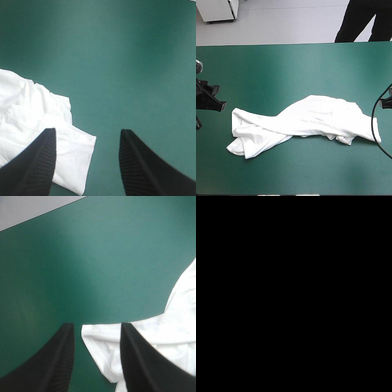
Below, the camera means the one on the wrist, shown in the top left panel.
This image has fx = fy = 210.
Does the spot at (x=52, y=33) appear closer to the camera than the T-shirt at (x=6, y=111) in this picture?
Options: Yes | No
No

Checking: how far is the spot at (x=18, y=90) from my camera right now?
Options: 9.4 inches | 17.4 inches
17.4 inches

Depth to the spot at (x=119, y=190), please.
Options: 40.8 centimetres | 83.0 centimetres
40.8 centimetres

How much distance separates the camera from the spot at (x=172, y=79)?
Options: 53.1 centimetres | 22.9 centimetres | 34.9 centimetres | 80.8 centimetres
53.1 centimetres

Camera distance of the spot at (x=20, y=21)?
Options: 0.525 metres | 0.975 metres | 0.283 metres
0.525 metres

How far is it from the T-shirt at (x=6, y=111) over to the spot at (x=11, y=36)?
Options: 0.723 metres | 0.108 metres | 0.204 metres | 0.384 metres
0.204 metres

